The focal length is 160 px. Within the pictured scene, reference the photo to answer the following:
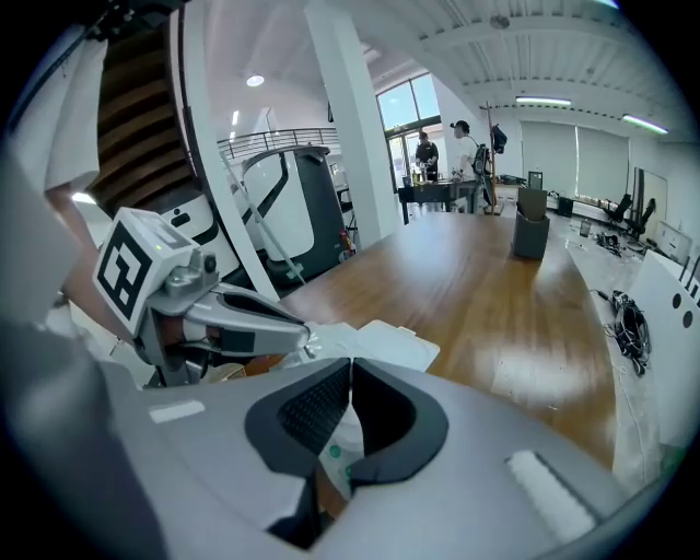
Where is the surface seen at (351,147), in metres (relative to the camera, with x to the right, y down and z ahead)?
(0.001, -0.846, 0.902)

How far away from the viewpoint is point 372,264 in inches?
16.79

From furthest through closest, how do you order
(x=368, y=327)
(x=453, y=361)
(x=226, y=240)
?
1. (x=226, y=240)
2. (x=368, y=327)
3. (x=453, y=361)

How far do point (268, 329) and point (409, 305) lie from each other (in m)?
0.222

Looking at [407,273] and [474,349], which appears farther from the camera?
[407,273]

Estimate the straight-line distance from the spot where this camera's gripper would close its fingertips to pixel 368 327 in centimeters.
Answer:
14.4

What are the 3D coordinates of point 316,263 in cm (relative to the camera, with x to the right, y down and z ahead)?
(-28.8, -12.3, 133.9)

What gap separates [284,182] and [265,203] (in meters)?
0.210

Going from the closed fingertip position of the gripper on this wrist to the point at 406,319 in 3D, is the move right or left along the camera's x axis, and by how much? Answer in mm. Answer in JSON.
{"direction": "right", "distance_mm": 92}

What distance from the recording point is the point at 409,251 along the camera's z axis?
449 mm

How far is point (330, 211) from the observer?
128.1 cm

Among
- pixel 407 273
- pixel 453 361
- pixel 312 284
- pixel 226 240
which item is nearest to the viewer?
pixel 453 361

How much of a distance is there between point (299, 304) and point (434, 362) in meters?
0.275

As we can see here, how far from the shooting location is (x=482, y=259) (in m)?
0.332

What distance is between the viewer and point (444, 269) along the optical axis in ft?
1.096

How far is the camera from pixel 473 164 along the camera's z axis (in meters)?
1.680

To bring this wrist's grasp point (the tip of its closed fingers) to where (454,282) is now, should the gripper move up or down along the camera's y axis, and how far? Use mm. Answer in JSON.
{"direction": "up", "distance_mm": 44}

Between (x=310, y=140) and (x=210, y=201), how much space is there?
6.934 metres

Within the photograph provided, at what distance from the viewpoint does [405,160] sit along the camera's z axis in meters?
5.530

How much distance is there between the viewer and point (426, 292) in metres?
0.288

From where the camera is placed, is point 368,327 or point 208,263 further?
point 368,327

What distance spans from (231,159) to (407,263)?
283.58 inches

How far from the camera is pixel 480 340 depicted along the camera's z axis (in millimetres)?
177

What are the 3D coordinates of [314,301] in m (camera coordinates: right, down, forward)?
(-0.078, 0.049, 0.339)

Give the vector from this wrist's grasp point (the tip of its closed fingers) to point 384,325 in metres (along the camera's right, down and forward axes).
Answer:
(0.057, 0.019, 0.136)

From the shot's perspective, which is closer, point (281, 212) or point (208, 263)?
point (208, 263)

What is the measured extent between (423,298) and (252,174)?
51.75 inches
